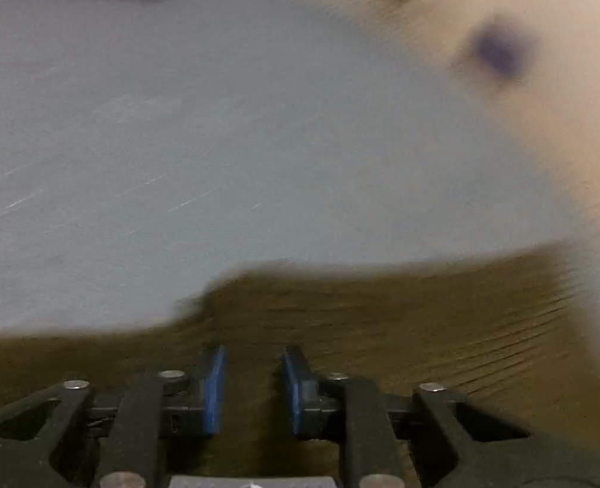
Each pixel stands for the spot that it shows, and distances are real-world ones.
Tell me the distance between the spot at pixel 364,16 and the spot at pixel 401,67.
=> I get 517 millimetres.
Let me know the depth of the spot at pixel 389,136.
=> The camera is 587 millimetres from the spot at pixel 389,136.
How far does the spot at pixel 34,16 lie from the point of view of this shot?
=> Around 454 millimetres.
Please determine how far apart the spot at pixel 389,136 and the spot at pixel 265,16 are.
=> About 461 millimetres.
How much distance separates the camera from the spot at pixel 351,243?
=> About 359 millimetres.
